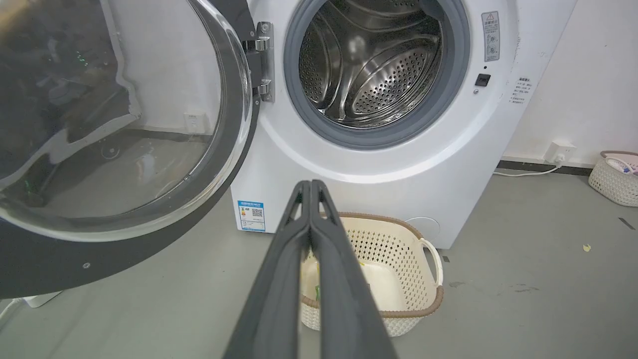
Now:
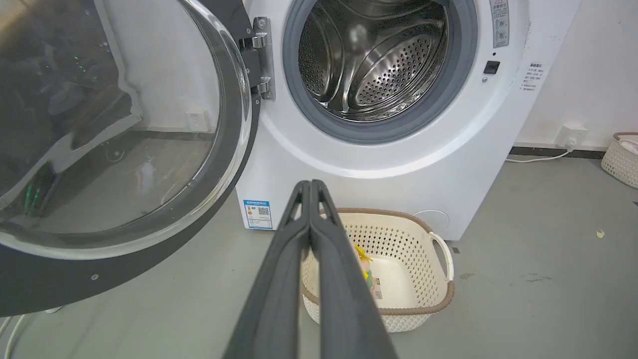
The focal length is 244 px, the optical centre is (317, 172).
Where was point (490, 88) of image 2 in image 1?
[481, 99]
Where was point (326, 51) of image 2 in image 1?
[325, 60]
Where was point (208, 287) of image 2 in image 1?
[197, 287]
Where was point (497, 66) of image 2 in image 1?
[488, 79]
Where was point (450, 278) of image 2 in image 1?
[440, 283]
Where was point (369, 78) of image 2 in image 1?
[366, 87]
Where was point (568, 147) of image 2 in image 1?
[557, 163]
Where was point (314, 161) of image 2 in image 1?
[309, 164]
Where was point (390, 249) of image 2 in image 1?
[381, 254]
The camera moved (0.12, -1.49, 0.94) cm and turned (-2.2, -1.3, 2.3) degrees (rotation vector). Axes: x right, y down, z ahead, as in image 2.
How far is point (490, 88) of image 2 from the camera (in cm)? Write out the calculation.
Same point in image 1: (481, 99)
Lens distortion: small
Corrected for the turn = (481, 99) rotated by (2.2, 1.3, -2.3) degrees = (488, 81)
Shift in y = 81 - 88 = -7 px, too small to triangulate
Depth ≈ 44.6 cm
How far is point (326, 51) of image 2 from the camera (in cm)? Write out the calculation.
Same point in image 1: (325, 60)
Lens distortion: small
Corrected for the turn = (325, 60) rotated by (2.2, 1.3, -2.3) degrees = (326, 48)
Shift in y = 48 - 51 = -3 px, too small to triangulate
Depth ≈ 76.4 cm
